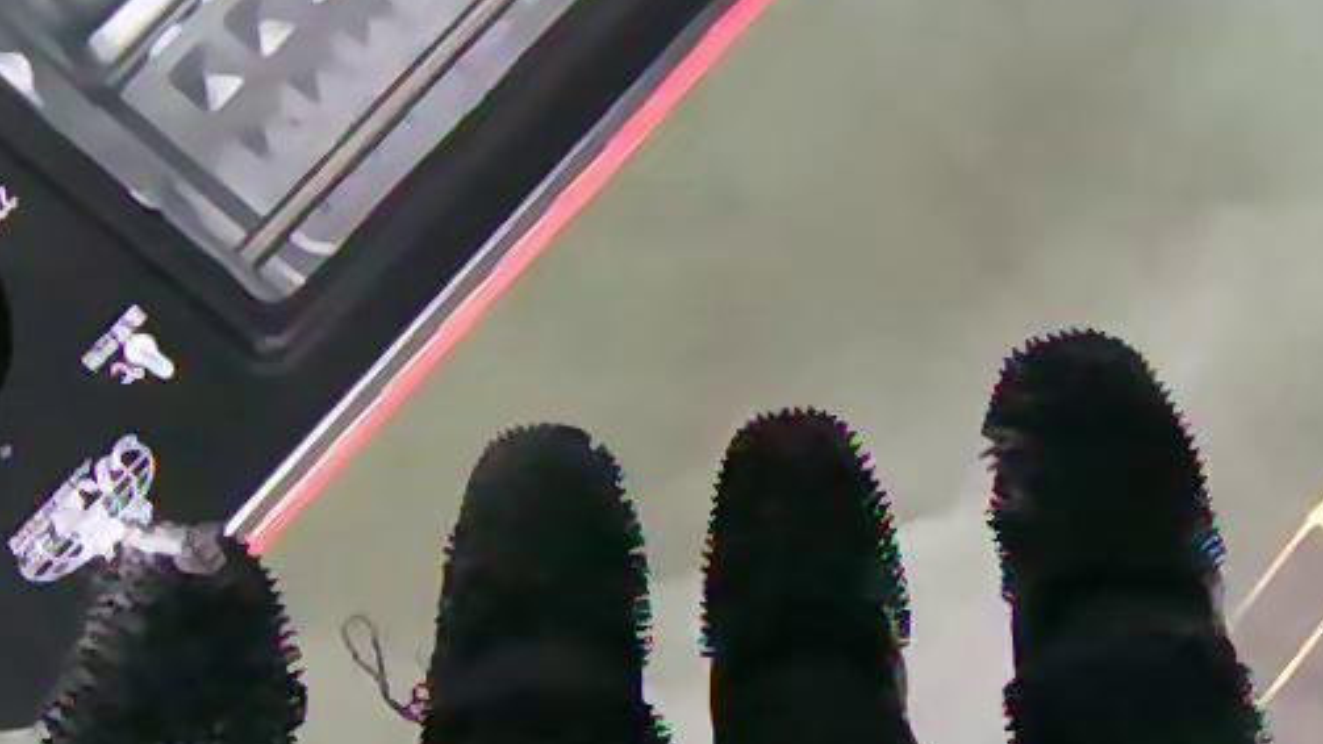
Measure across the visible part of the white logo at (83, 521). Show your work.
Actual size ≈ 2.5 cm
Endpoints: (23, 575), (155, 458)
Size in the image = √((155 − 23)² + (575 − 458)²) = 176 px
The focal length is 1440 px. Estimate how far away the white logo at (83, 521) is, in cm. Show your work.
Depth = focal length × actual size / size in the image = 1440 × 2.5 / 176 = 20.5 cm
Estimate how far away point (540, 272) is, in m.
0.638
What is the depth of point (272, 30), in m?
0.401
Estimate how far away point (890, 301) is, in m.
0.681
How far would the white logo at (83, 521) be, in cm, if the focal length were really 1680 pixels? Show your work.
Depth = focal length × actual size / size in the image = 1680 × 2.5 / 176 = 23.9 cm
